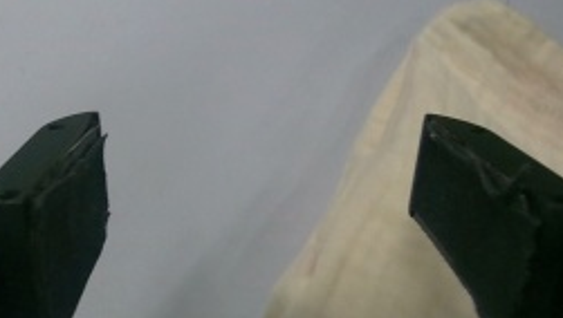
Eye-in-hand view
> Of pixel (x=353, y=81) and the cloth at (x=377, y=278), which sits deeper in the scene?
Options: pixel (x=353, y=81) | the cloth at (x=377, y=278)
pixel (x=353, y=81)
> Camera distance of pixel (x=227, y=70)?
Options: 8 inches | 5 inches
8 inches
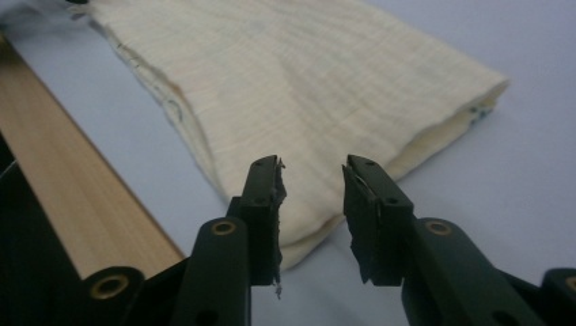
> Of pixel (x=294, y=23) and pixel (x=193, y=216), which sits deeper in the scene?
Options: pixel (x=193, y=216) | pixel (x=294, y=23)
pixel (x=294, y=23)
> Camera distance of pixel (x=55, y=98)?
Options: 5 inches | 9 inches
9 inches
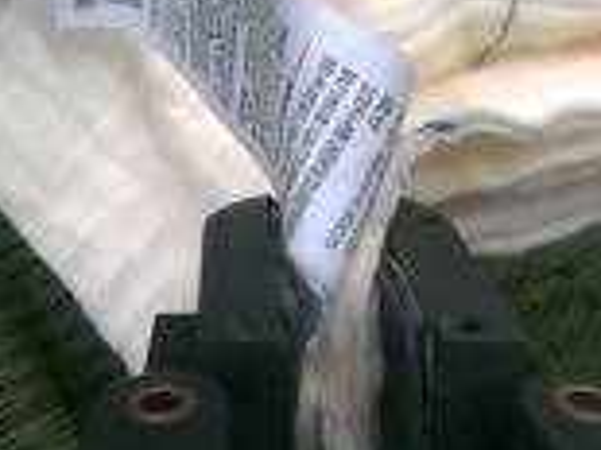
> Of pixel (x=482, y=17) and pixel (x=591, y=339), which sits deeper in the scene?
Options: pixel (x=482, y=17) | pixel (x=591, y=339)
pixel (x=591, y=339)
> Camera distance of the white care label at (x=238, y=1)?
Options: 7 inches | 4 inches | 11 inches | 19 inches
4 inches
